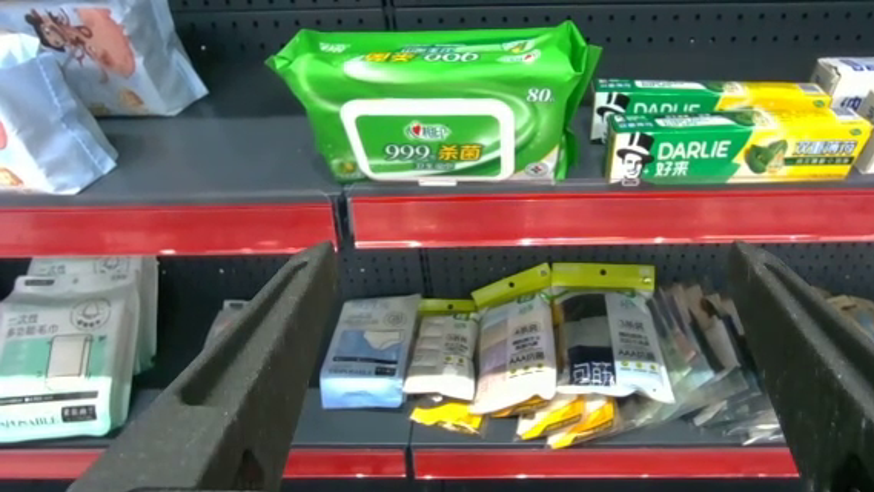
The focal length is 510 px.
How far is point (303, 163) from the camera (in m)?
0.422
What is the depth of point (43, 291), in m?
0.755
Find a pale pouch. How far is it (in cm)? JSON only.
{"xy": [69, 314], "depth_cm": 73.4}
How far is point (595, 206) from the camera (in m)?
0.381
